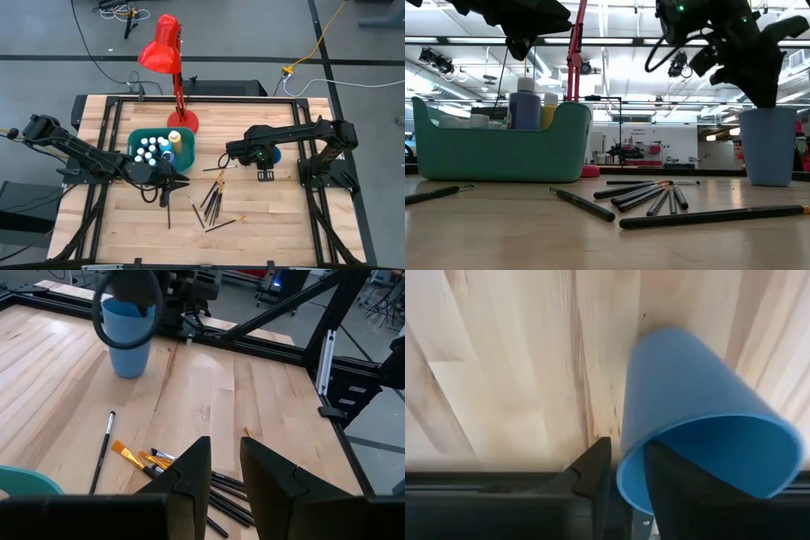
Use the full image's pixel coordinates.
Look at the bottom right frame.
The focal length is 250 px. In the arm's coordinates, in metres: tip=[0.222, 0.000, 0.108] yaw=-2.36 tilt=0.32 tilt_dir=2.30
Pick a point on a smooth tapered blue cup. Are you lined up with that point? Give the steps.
Smooth tapered blue cup: at (700, 411)
Where the gripper would land: (631, 440)
Offset right in the image ≈ 0.025 m
Offset up in the image ≈ 0.021 m
Image right, in the arm's axes = (cos(yaw), sin(yaw)) = (cos(-2.36), sin(-2.36)) = (-0.710, -0.704)
Image up, in the arm's axes = (-sin(yaw), cos(yaw)) = (0.704, -0.710)
Move = offset right · image right + offset up · image up = 0.025 · (-0.710, -0.704) + 0.021 · (0.704, -0.710) = (-0.003, -0.033) m
New position = tip + move = (0.222, 0.000) + (-0.003, -0.033) = (0.219, -0.033) m
Distance to move = √((-0.003)² + (-0.033)²) = 0.033 m
Lined up (within 0.02 m)? 0.033 ≥ 0.02, so no
